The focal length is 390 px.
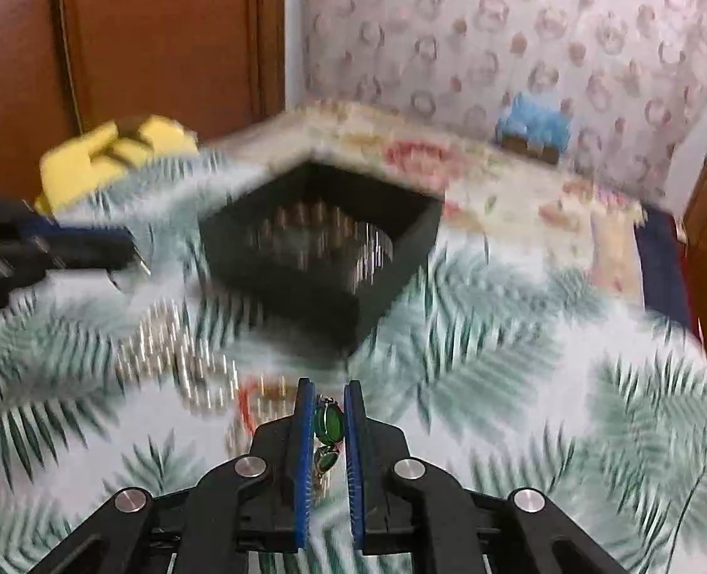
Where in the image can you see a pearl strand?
[180,357]

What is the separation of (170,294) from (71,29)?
0.850 metres

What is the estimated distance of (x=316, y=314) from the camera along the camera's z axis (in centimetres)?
22.7

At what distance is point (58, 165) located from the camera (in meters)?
0.524

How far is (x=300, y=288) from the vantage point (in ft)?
0.723

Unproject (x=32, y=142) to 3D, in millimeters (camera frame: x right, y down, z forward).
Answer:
(-756, -356, 633)

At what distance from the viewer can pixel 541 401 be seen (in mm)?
212

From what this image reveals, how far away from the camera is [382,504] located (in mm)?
70

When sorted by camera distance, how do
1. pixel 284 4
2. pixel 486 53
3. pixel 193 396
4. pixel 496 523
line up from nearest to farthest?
pixel 496 523, pixel 193 396, pixel 486 53, pixel 284 4

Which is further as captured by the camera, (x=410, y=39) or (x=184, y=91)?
(x=410, y=39)

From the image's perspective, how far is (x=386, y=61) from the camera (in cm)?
187.9

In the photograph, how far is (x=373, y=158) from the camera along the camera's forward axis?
113.8cm

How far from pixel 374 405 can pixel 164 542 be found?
15.8 centimetres

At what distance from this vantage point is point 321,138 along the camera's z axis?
118.7 cm

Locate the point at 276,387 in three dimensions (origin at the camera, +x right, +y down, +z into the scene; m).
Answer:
(-0.042, 0.055, 0.204)

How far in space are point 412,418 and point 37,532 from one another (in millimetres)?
225

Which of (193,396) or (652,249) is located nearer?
(193,396)

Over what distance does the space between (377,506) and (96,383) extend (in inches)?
8.47
